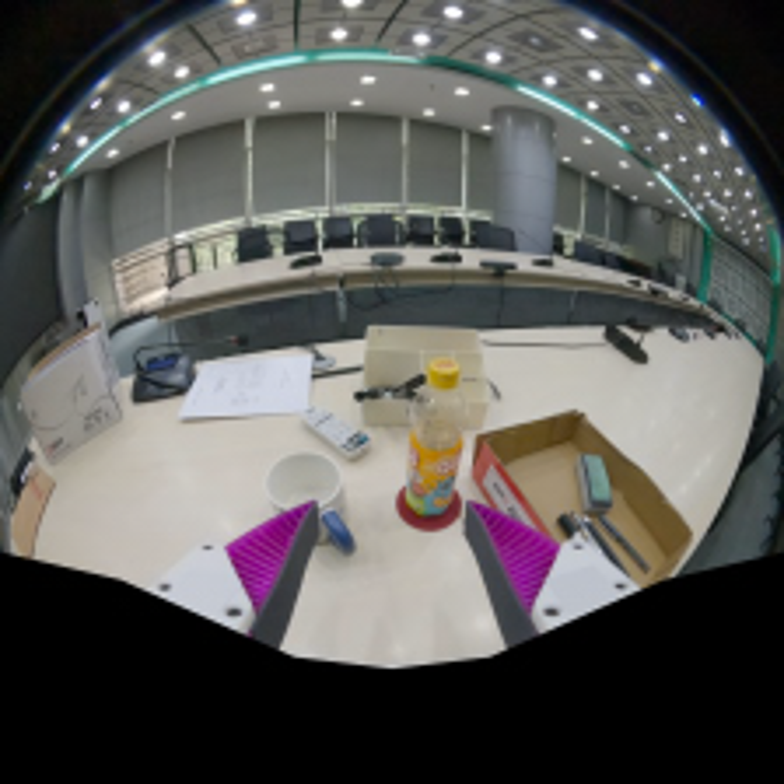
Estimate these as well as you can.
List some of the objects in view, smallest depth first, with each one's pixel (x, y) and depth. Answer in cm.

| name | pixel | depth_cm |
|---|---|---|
| plastic bottle | [439, 407] | 28.5 |
| green eraser | [596, 491] | 35.1 |
| red round coaster | [414, 519] | 37.5 |
| white mug | [302, 477] | 38.6 |
| cardboard box | [526, 470] | 43.9 |
| white remote control | [344, 439] | 47.4 |
| beige plastic box | [393, 355] | 56.3 |
| white paper sheet | [239, 386] | 61.6 |

